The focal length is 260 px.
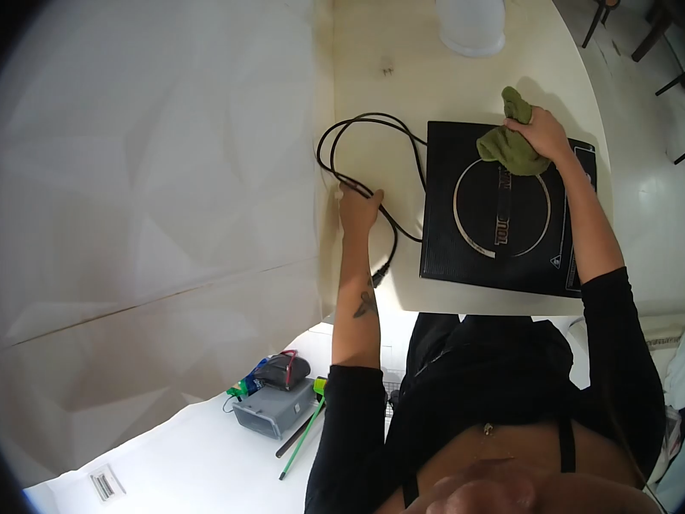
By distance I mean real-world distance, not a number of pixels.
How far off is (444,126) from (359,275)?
29.2 cm

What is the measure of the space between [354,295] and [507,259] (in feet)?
0.841

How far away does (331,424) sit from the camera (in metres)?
0.296

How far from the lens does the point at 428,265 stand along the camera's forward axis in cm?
43.0

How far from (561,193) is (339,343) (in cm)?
42.8

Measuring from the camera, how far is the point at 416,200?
1.624ft

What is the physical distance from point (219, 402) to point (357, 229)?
1.833m

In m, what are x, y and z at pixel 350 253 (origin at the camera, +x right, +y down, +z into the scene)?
(0.013, -0.006, 0.434)

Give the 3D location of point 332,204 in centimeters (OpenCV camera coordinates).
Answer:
(-2.0, -10.6, 52.8)

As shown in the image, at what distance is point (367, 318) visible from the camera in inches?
15.50

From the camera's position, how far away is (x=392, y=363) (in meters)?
1.484

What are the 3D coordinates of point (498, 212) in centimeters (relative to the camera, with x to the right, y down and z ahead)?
(24.6, -7.2, 36.2)

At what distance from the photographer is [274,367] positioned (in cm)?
170.0

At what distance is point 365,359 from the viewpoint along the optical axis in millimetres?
372

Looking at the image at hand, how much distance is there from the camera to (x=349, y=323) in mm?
384

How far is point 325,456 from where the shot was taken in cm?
25.7
